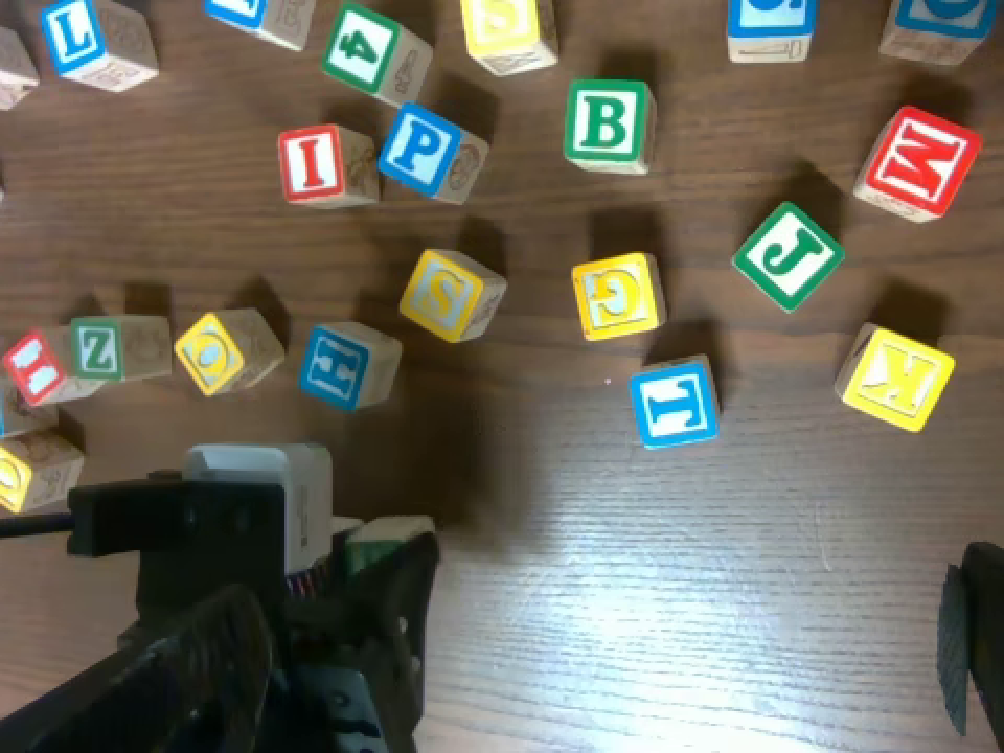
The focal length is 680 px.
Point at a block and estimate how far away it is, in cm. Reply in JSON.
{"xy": [913, 176], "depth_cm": 23.5}
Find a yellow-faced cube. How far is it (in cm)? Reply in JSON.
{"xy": [620, 291], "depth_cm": 26.5}
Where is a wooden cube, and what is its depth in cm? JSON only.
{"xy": [457, 289], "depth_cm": 28.1}
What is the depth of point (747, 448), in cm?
29.1
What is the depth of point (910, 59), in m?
0.255
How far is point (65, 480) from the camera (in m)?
0.373
